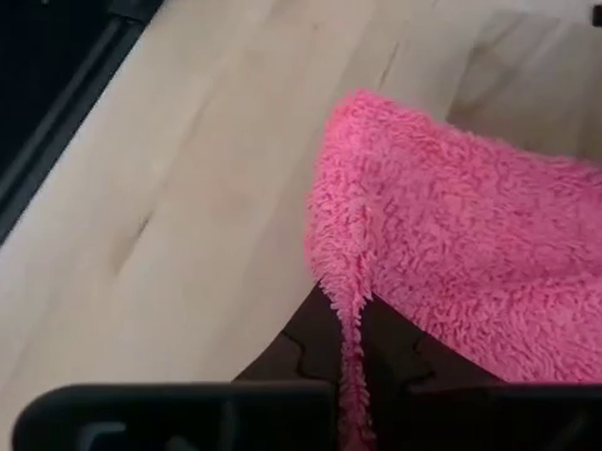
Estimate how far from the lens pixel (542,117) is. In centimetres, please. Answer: 14.6cm
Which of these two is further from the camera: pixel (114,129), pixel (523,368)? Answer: Pixel (114,129)
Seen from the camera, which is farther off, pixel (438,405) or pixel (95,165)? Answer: Pixel (95,165)
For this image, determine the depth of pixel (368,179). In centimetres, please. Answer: 13.0cm
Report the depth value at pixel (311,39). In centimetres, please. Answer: 17.6cm
